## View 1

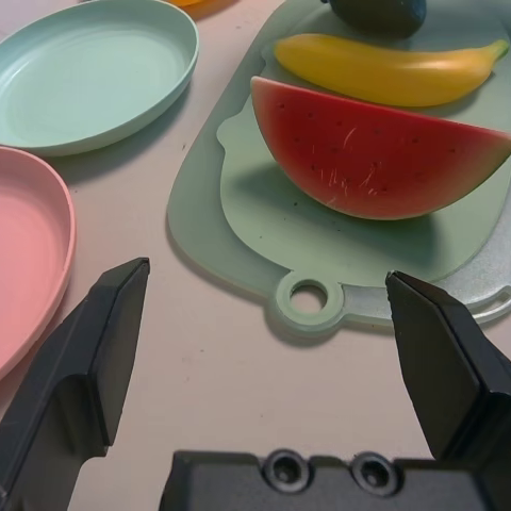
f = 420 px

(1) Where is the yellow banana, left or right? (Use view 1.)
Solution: right
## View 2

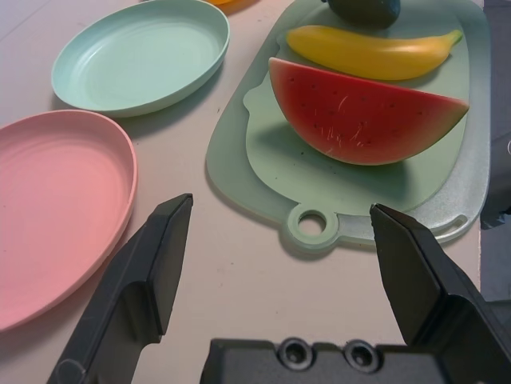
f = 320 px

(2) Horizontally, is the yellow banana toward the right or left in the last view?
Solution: right
